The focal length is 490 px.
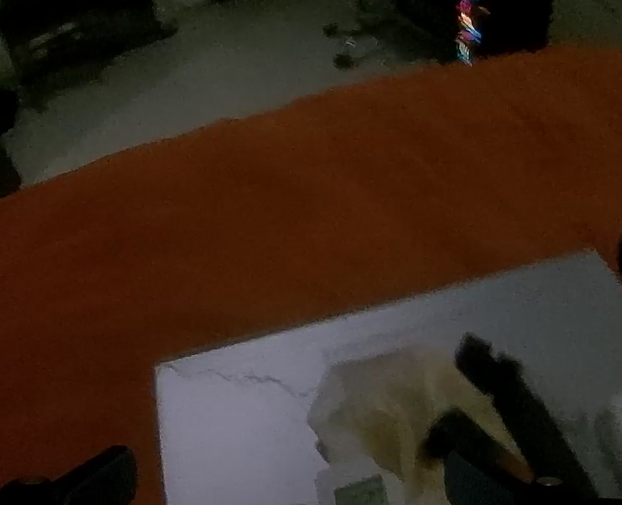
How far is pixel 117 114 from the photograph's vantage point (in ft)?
5.884

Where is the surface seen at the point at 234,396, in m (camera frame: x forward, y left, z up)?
(0.295, 0.049, -0.091)

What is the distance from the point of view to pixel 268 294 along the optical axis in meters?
0.374

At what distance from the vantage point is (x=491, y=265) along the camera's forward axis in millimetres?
370

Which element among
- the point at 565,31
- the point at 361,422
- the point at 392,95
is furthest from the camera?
the point at 565,31

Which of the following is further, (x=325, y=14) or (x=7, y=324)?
(x=325, y=14)

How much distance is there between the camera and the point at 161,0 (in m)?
2.381

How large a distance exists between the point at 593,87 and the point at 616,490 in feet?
1.755

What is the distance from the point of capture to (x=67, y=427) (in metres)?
0.307

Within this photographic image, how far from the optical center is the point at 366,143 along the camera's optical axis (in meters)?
0.494

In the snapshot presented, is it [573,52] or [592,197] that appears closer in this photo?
[592,197]

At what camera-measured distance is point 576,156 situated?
458 millimetres

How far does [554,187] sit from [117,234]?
42.4 cm

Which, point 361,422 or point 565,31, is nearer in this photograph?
point 361,422

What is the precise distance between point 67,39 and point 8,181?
1.169 m

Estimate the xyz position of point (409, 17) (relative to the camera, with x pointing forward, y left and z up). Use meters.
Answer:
(1.613, -0.360, 0.878)

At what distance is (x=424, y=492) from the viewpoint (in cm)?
20.9

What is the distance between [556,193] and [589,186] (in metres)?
0.044

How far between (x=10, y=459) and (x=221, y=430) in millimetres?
179

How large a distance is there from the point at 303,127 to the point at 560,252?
0.297 metres

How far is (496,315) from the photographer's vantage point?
0.311 metres

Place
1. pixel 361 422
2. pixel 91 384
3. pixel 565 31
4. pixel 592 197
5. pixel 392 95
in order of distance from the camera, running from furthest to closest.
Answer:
pixel 565 31
pixel 392 95
pixel 592 197
pixel 91 384
pixel 361 422

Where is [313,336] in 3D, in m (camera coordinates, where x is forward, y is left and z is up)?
(0.321, -0.002, -0.056)
